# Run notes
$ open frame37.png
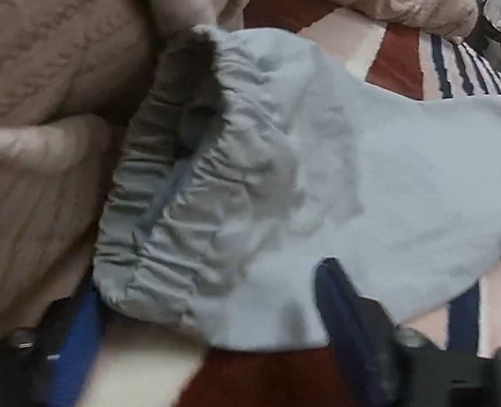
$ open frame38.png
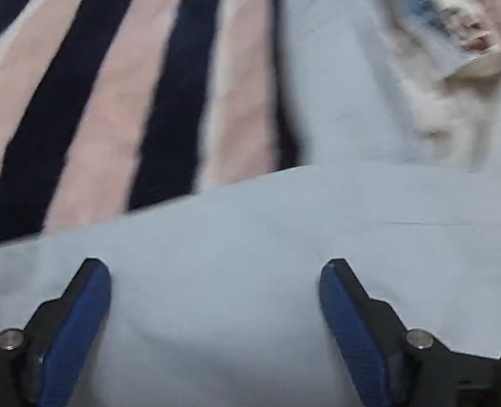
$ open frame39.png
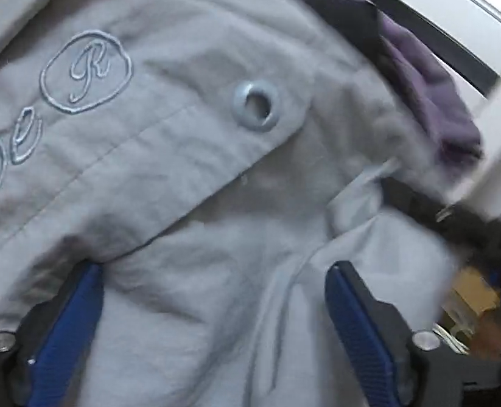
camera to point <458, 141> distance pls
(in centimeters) Depth: 55.0 centimeters.
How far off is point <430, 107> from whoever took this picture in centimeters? About 50.2 centimeters from the camera.
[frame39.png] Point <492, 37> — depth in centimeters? Approximately 58.2 centimeters.
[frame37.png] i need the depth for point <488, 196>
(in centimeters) Close to 22.0 centimeters.
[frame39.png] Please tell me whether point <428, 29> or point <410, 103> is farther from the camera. Looks like point <428, 29>.
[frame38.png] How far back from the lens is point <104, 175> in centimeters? About 16.3 centimeters.
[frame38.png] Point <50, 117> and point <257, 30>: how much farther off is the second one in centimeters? Something like 8.7 centimeters.
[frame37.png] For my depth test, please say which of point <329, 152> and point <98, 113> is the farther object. Point <329, 152> is further.
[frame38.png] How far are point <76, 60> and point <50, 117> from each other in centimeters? ~4.4 centimeters
